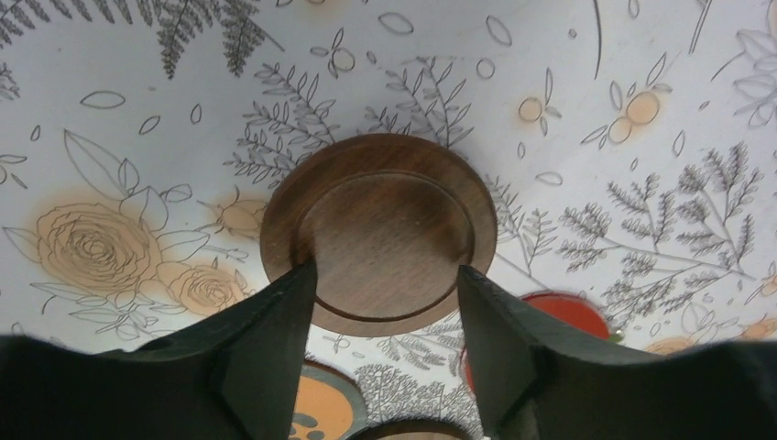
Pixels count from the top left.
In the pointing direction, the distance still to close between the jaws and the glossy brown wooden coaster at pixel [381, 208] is 1.2 centimeters.
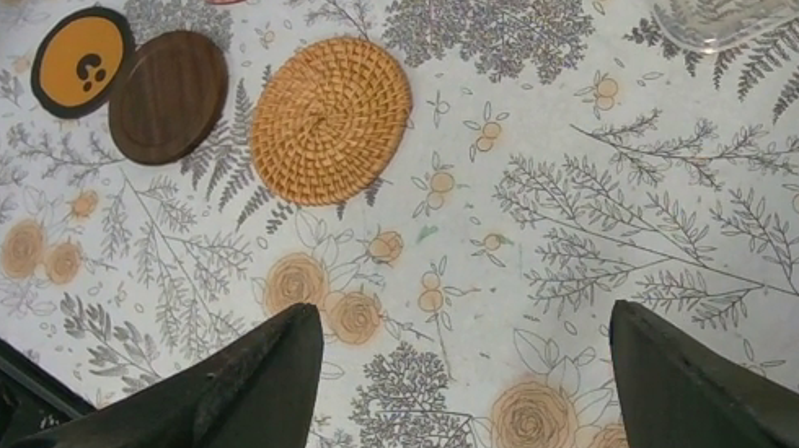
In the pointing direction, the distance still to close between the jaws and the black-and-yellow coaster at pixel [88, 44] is 32.4 centimeters.
